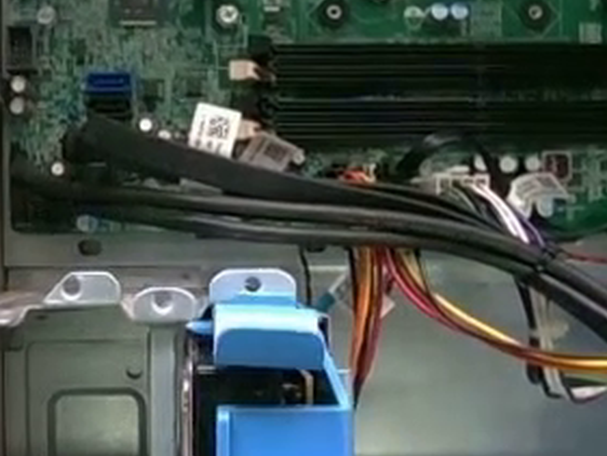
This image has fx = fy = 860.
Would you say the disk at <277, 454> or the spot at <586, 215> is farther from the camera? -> The spot at <586, 215>.
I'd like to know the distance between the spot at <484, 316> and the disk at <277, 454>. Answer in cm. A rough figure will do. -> 23 cm.
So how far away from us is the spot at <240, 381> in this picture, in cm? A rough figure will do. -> 14 cm.
